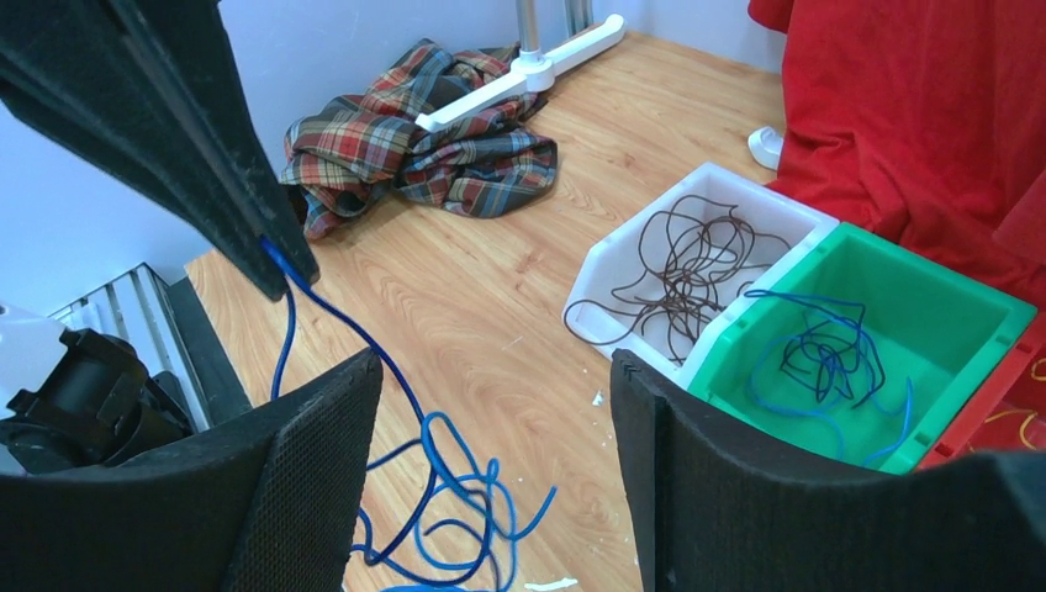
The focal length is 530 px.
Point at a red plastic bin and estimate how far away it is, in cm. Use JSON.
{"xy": [1012, 431], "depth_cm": 31.4}
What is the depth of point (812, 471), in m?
0.07
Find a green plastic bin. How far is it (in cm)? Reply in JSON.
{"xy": [946, 323], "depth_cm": 35.5}
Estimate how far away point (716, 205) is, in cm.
45.7
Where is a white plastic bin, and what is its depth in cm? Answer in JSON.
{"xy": [778, 216], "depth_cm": 41.7}
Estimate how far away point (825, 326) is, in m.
0.42
